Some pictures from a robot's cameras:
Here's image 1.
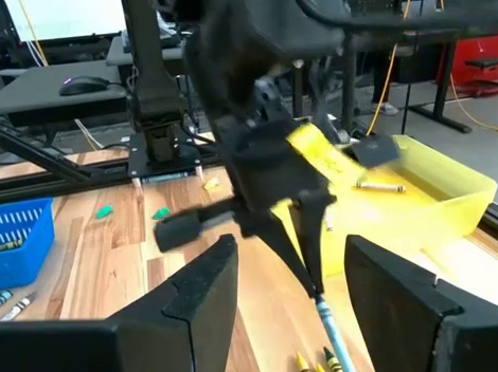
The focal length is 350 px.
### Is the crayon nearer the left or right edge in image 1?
Left

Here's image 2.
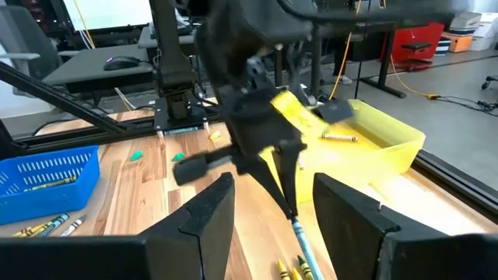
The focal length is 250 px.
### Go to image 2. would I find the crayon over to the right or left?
Left

